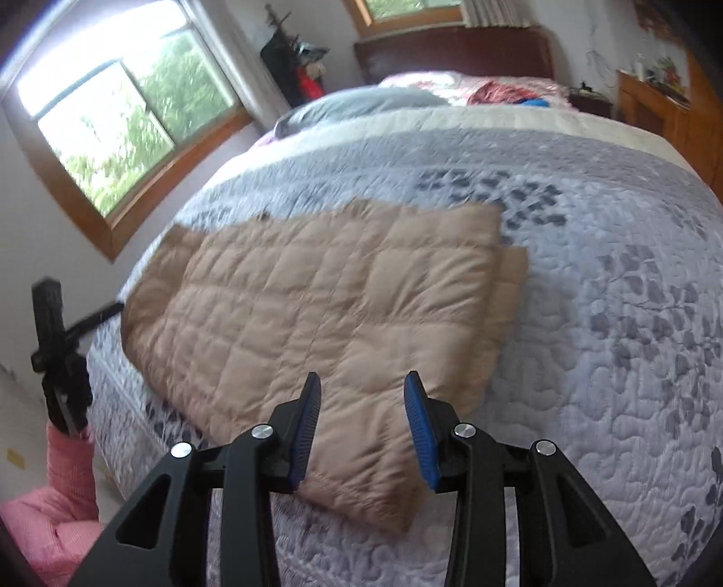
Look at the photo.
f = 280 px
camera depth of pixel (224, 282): 11.8 inches
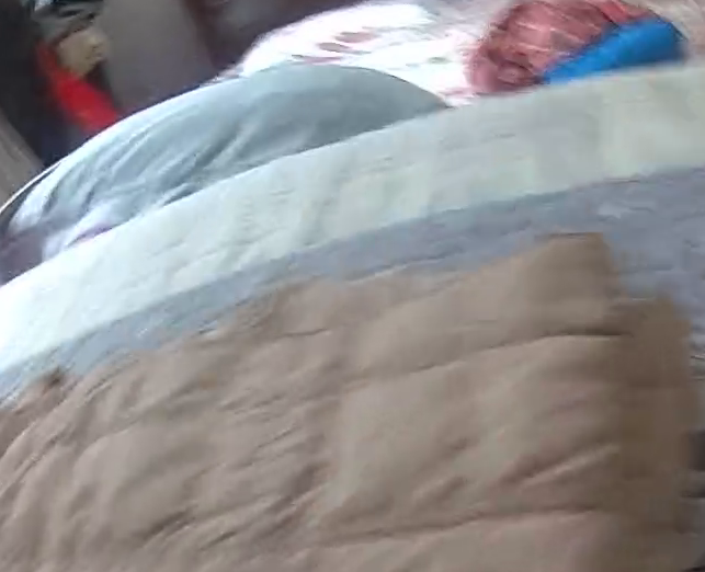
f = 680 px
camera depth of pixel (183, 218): 24.0 inches
